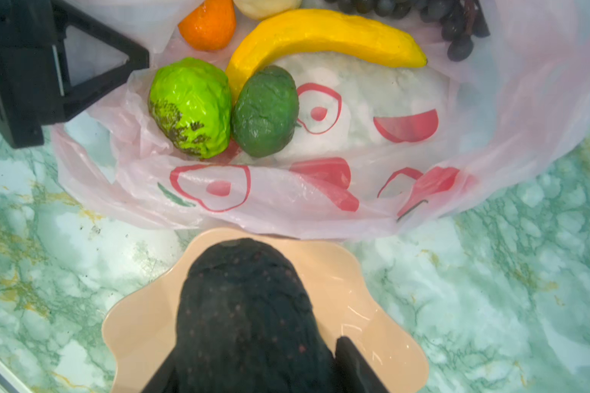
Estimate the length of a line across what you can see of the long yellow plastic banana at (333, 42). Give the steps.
Actual size ≈ 15.1 cm
Edges: (230, 61), (400, 30)
Size in pixels = √((400 − 230)² + (61 − 30)²) = 173 px
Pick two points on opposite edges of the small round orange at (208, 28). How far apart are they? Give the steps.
Actual size ≈ 4.9 cm
Edges: (190, 45), (233, 7)
Size in pixels = √((233 − 190)² + (45 − 7)²) = 57 px
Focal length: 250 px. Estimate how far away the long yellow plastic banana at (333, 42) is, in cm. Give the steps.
Distance = focal length × actual size ÷ size in pixels = 250 × 15.1 ÷ 173 = 21.8 cm
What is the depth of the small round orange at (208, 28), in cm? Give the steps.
Distance = focal length × actual size ÷ size in pixels = 250 × 4.9 ÷ 57 = 21.5 cm
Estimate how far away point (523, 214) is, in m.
0.250
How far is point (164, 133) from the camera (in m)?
0.198
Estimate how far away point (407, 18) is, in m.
0.246
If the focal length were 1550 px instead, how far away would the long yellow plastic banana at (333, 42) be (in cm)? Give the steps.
Distance = focal length × actual size ÷ size in pixels = 1550 × 15.1 ÷ 173 = 135.3 cm
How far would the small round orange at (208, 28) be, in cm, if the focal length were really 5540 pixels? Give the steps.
Distance = focal length × actual size ÷ size in pixels = 5540 × 4.9 ÷ 57 = 476.2 cm
